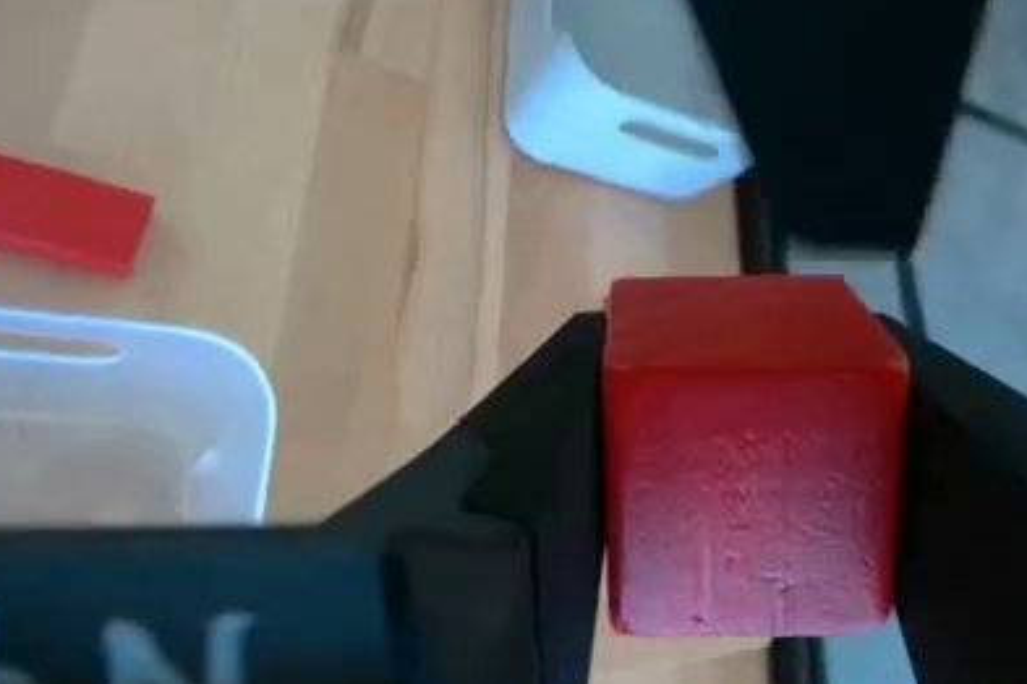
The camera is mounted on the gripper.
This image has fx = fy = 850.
Prompt: In the real world, how wide is the red block seen at (753, 377) in centimeters? Round it.
Response: 3 cm

